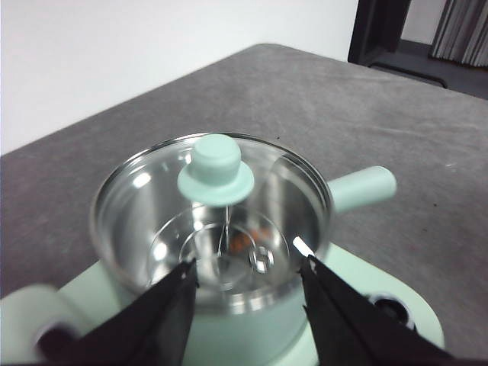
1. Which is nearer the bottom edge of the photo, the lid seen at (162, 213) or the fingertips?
the fingertips
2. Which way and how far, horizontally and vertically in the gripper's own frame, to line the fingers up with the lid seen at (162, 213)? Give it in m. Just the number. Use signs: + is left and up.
+0.071, -0.049
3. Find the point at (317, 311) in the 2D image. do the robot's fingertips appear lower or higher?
higher
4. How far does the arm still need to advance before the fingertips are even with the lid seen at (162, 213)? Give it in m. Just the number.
0.145
